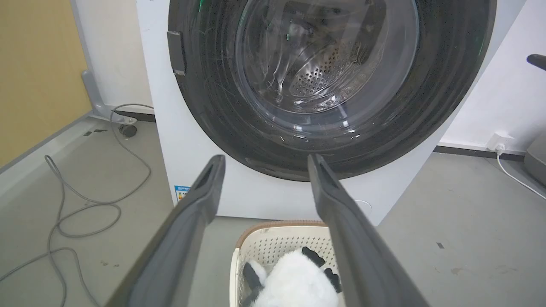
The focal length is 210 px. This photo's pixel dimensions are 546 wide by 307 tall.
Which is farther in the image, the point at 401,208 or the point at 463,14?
the point at 401,208

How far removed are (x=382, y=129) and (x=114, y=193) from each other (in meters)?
0.788

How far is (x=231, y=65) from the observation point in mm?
365

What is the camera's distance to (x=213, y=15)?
0.302 m

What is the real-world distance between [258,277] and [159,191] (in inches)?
17.26

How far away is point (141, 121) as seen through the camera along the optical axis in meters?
1.024

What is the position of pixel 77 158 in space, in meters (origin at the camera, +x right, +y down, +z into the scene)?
(-0.744, 0.036, 0.766)

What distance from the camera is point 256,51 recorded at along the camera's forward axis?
0.381 m

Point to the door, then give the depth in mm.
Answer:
[328,85], 429 mm

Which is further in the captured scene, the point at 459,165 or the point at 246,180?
the point at 459,165

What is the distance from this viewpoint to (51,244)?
0.503 meters

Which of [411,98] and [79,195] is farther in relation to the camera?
[79,195]

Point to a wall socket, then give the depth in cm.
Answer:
[498,140], 105.6 cm

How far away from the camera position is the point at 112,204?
62.5 centimetres

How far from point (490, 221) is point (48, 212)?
1506 mm

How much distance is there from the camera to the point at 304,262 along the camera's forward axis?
433mm

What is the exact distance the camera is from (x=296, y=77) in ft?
1.383

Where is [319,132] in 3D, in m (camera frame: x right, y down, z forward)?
(0.102, -0.035, 0.453)

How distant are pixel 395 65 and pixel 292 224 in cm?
38.0
